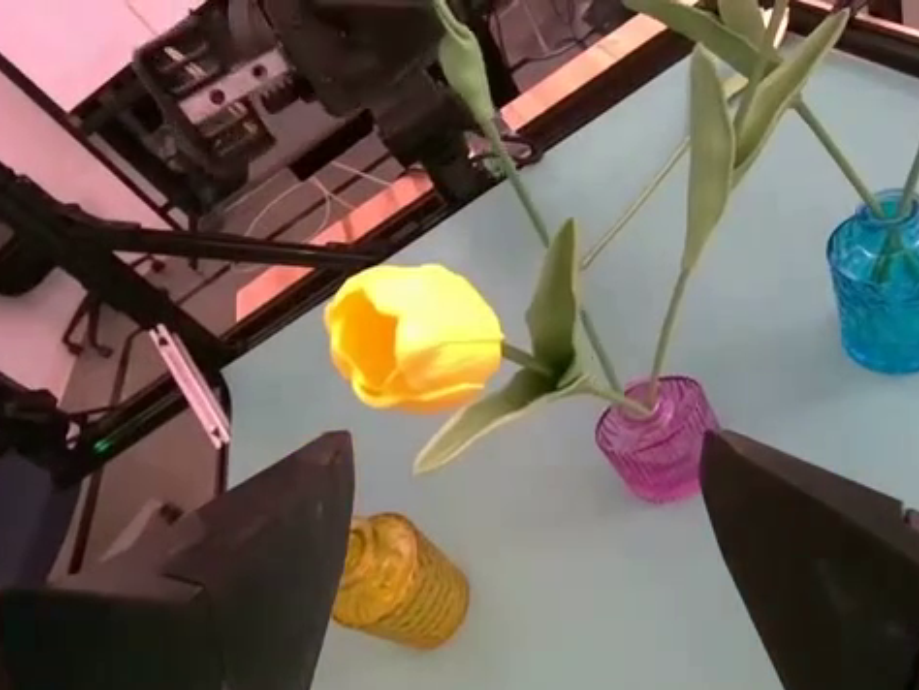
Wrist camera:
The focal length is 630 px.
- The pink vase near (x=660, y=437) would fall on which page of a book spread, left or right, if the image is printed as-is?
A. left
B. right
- B
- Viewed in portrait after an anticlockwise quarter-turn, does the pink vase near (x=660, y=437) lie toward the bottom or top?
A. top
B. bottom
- A
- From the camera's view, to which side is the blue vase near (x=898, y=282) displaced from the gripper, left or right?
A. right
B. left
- A
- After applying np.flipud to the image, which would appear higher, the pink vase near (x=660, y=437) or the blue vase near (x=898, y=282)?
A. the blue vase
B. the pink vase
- B
